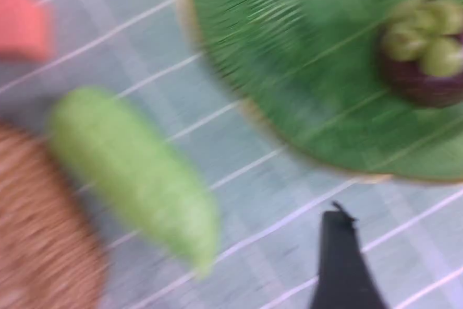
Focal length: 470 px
Is the bumpy green gourd @ (106,142)'s width under 3 cm? (yes/no)
Answer:
No
What is the true length of the bumpy green gourd @ (106,142), not its size in pixels in centimetres? Roughly is fine. Leave out the unit.
Answer:
12
What's the depth to the bumpy green gourd @ (106,142) in centimetres? Roughly is fine. Leave out the unit.
Answer:
27
